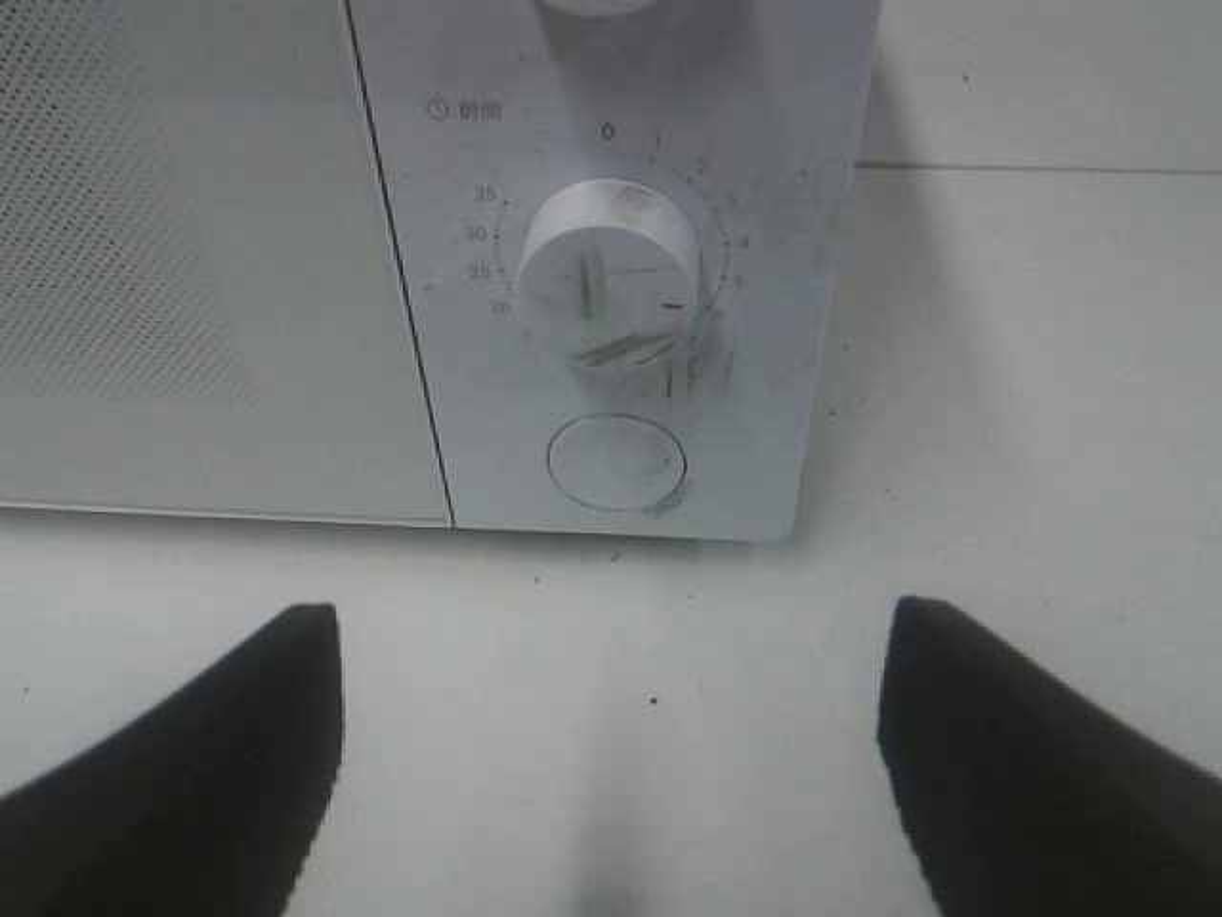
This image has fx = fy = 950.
closer one (the round button seen at (608, 459), the microwave): microwave
the round button seen at (608, 459)_width (millimeters): 35
the timer knob seen at (608, 276) depth (millimeters): 184
